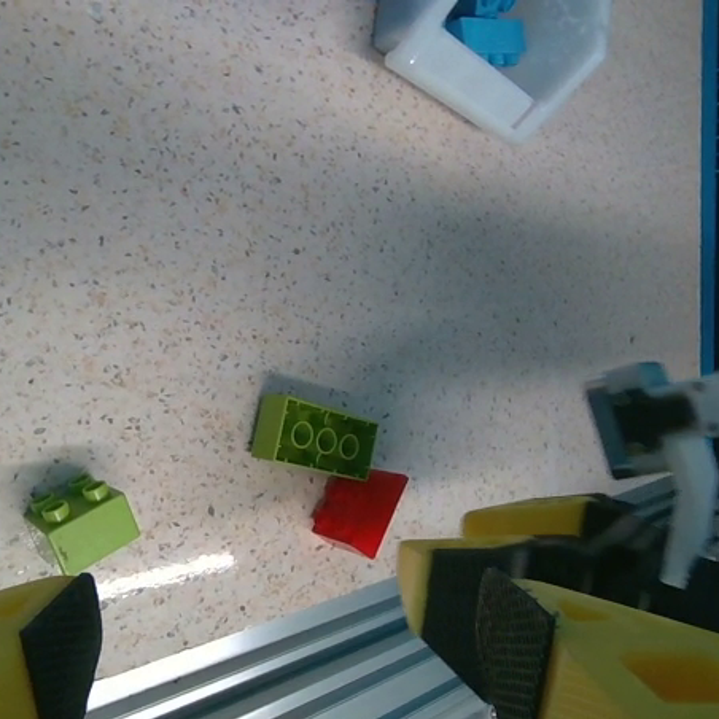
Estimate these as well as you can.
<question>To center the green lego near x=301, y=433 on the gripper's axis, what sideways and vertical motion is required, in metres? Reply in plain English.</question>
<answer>To line the gripper up with the green lego near x=301, y=433 in its own frame, it should move 0.005 m to the right and 0.088 m down.</answer>
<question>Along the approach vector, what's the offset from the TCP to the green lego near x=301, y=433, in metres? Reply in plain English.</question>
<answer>Along the tool axis, the green lego near x=301, y=433 sits beyond the tool tip by 0.191 m.</answer>
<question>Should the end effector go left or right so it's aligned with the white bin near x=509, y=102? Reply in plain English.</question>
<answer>To reach the white bin near x=509, y=102, the hand has to go right.</answer>
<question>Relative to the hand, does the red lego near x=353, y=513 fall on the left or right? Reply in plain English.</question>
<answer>In this image, the red lego near x=353, y=513 sits on the gripper's right.</answer>
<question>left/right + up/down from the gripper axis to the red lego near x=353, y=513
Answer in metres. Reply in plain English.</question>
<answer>The in-plane displacement from the gripper axis to the red lego near x=353, y=513 amounts to 0.032 m to the right and 0.131 m down.</answer>
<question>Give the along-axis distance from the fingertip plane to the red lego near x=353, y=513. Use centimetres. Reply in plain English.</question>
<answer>Ignoring sideways offset, the red lego near x=353, y=513 is ahead of the fingertips along the approach axis by 18.5 cm.</answer>
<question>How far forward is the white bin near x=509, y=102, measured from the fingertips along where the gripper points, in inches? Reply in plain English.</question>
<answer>The remaining forward travel before the fingers are even with the white bin near x=509, y=102 is 13.1 in.</answer>
